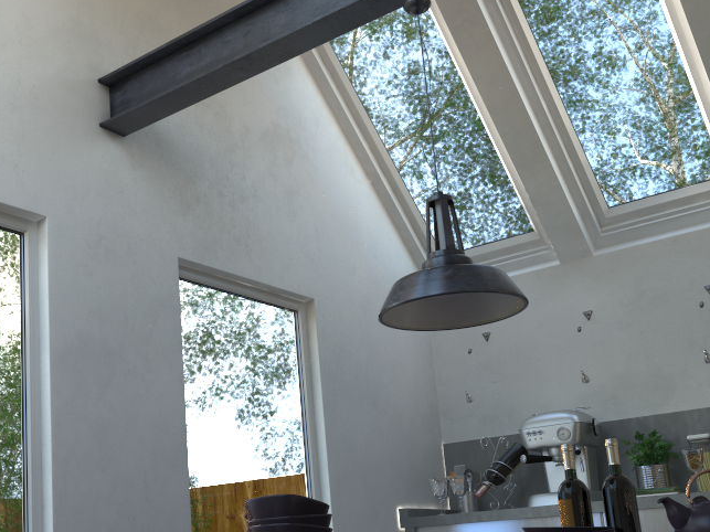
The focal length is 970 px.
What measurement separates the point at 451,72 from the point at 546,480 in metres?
2.19

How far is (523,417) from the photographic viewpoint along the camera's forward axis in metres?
5.35

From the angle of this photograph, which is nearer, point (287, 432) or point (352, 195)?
point (287, 432)

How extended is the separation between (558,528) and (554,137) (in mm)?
2980

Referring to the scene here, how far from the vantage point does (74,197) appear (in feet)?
11.8

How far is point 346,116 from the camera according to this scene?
5.42m

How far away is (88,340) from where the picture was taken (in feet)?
11.4

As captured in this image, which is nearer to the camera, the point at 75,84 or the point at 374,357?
the point at 75,84

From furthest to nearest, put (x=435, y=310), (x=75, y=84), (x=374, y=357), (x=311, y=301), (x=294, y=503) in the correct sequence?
(x=374, y=357)
(x=311, y=301)
(x=75, y=84)
(x=435, y=310)
(x=294, y=503)

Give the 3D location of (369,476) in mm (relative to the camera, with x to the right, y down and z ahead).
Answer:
(62, 1064, 4853)

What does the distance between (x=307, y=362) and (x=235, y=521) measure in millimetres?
979

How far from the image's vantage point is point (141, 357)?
3.70 m

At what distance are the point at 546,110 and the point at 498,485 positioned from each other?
190 centimetres

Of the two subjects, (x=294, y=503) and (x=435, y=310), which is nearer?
(x=294, y=503)

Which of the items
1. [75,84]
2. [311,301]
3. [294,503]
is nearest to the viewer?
[294,503]

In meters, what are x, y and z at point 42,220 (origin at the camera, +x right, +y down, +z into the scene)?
(-1.15, -0.17, 3.48)

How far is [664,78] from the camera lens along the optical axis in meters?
4.89

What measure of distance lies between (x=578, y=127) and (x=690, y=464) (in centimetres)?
179

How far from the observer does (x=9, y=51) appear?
352cm

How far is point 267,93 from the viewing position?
492 centimetres

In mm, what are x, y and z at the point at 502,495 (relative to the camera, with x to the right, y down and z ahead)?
(789, 1251, 5302)

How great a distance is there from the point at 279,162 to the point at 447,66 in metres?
1.04

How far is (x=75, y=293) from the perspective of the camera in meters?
3.49
